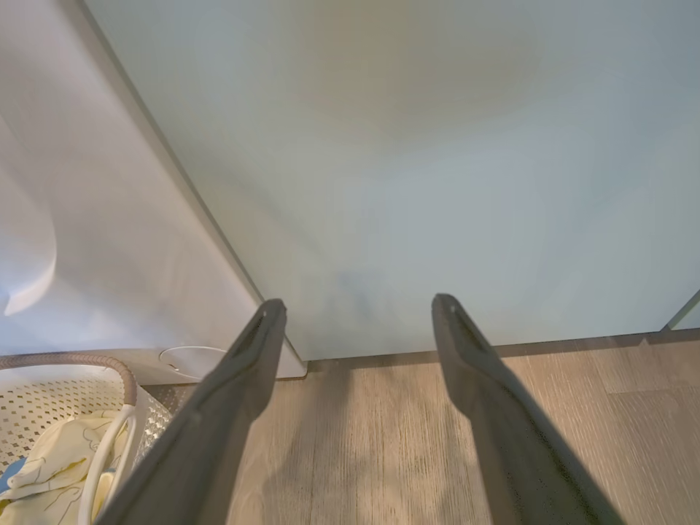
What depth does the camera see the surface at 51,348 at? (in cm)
about 41.4cm
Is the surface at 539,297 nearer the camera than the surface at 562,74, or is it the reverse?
the surface at 562,74
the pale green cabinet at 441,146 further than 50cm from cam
no
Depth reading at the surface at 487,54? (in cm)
about 16.5cm
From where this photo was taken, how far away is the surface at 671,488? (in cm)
about 35.9cm
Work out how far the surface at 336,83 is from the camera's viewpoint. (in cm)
about 17.7cm
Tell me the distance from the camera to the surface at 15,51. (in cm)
about 16.3cm
